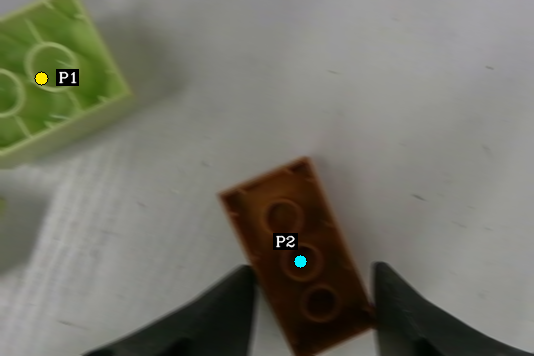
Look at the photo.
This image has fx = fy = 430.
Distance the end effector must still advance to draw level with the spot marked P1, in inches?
0.9 in
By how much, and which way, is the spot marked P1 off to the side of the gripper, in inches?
Left by 2.9 in
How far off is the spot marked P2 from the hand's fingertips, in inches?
0.4 in
